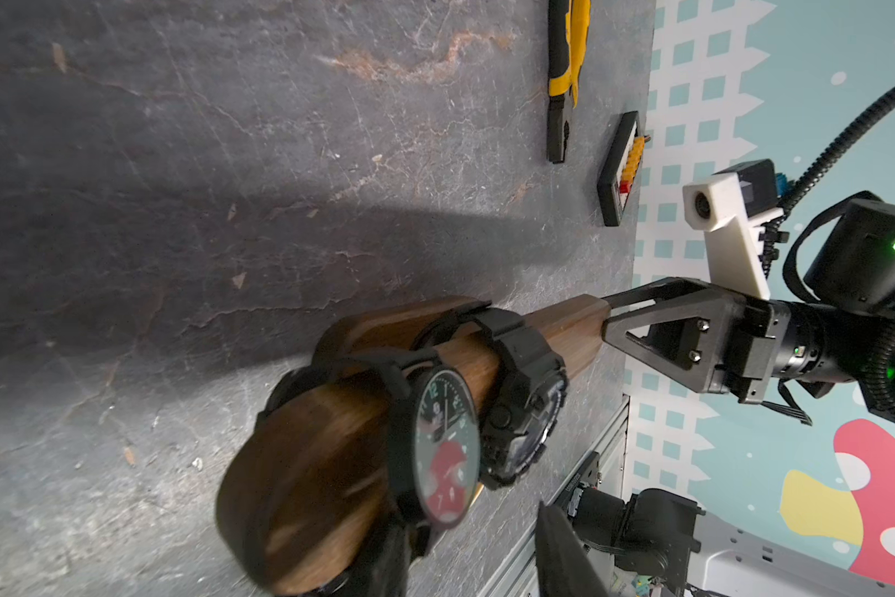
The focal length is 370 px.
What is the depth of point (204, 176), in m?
0.133
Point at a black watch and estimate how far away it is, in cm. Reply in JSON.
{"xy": [520, 418], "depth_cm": 13.6}
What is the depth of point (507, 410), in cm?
13.6
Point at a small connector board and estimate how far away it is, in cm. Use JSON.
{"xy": [620, 169], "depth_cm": 47.4}
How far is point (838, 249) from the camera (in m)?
0.255
